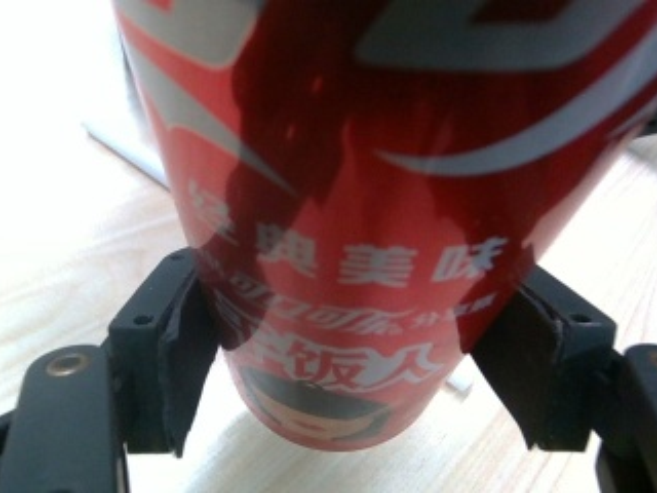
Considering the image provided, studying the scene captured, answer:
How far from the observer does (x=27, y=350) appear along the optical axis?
151 mm

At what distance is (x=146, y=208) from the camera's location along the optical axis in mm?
209

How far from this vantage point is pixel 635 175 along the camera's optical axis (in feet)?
1.126

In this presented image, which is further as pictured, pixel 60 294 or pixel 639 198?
pixel 639 198

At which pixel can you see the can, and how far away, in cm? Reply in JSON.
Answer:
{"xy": [397, 185], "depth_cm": 4.5}

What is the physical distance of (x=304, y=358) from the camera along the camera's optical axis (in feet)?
0.234

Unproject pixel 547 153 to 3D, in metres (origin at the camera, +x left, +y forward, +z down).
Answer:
(-0.021, 0.044, -0.009)

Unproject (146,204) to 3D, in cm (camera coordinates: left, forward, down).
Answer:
(8.9, 21.1, -2.1)

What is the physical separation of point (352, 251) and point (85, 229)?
17.9 centimetres

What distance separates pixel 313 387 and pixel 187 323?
25mm

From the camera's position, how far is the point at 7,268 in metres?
0.170

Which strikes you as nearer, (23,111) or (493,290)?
(493,290)

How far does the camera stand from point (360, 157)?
0.043m

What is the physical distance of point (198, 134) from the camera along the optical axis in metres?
0.047

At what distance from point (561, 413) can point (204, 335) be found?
0.065m

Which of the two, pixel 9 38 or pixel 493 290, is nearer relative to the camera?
pixel 493 290

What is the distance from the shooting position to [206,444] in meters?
0.145

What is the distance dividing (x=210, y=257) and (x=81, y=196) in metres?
0.174
